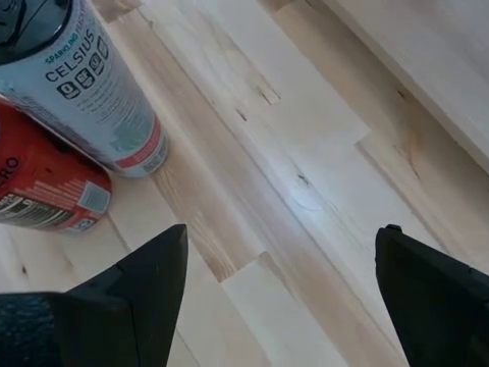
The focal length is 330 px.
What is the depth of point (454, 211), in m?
0.257
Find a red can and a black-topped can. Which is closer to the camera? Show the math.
Red can: pixel (8, 176), depth ≈ 16.2 cm
Black-topped can: pixel (33, 45), depth ≈ 13.0 cm
Compare the depths: 13.0 < 16.2
Closer: black-topped can
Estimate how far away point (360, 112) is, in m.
0.282
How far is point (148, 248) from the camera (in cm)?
8.4
